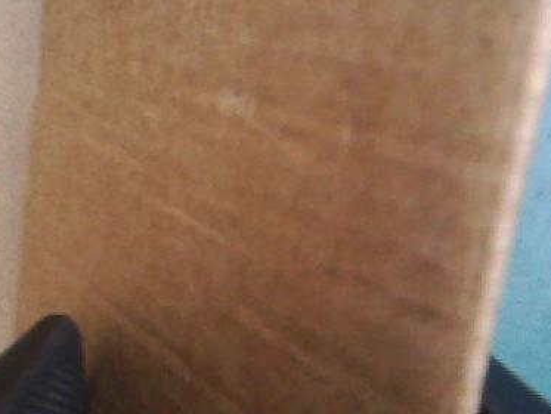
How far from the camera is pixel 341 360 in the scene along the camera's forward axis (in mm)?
86

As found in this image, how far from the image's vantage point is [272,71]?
0.299ft

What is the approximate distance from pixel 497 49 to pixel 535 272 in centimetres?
12.5

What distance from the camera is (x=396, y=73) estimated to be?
0.255 feet

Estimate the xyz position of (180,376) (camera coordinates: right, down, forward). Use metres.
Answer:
(-0.014, 0.025, 0.107)

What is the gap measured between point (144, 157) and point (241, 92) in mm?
27

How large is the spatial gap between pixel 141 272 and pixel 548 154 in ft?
0.35

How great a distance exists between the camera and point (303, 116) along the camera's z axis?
0.09 meters

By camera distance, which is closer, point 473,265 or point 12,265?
point 473,265

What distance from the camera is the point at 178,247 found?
10.7cm

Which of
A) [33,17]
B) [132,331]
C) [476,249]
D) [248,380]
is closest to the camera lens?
[476,249]

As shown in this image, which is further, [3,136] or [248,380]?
[3,136]

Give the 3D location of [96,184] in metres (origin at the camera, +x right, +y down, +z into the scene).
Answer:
(-0.032, -0.004, 0.129)

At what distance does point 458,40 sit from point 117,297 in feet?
0.24

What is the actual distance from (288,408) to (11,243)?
0.11m

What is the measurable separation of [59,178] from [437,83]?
92 millimetres

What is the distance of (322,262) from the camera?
87mm

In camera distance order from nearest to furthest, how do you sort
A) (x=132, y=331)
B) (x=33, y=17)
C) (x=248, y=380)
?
(x=248, y=380), (x=132, y=331), (x=33, y=17)

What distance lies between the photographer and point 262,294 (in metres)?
0.09

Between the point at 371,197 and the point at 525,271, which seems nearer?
the point at 371,197

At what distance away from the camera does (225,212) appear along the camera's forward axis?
0.10 m

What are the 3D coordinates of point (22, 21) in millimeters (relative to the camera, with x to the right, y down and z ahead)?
(-60, -44, 170)

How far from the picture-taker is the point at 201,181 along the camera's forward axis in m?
0.10
